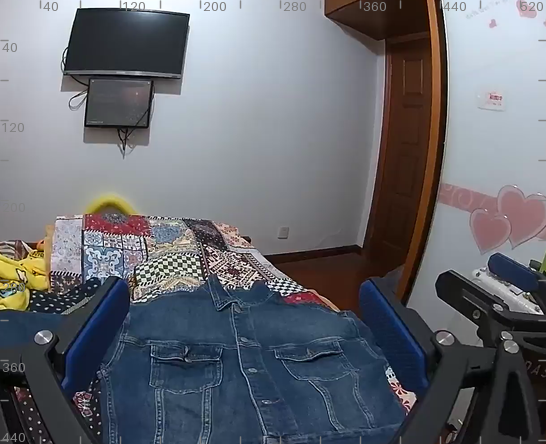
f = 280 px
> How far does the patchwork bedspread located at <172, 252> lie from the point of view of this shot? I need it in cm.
77.5
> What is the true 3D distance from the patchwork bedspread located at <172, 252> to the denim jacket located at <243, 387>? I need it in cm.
52.0
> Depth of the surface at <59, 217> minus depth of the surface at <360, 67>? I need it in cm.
-129.1
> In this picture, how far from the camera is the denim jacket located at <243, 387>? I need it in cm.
35.2
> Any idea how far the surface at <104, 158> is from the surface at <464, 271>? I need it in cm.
198.6
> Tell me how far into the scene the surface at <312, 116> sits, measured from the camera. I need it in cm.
193.3
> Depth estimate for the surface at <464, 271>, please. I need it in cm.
104.8
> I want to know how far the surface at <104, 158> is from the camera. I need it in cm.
134.3
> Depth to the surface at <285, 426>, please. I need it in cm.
26.1
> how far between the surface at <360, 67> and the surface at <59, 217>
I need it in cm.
237.2
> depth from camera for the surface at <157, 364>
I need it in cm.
38.8
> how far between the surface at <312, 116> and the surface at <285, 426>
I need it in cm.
198.0
